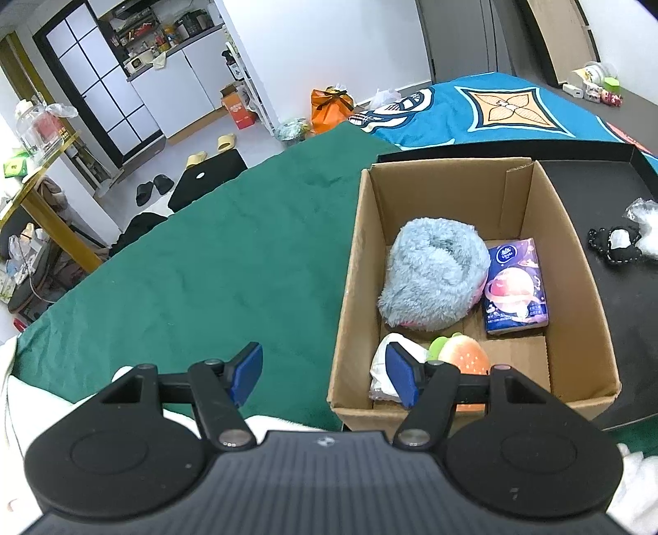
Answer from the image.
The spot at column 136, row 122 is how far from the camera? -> approximately 227 cm
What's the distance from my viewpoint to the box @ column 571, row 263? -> approximately 15 cm
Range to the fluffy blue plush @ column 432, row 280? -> approximately 19 cm
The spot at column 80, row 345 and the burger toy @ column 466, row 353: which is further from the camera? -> the spot at column 80, row 345
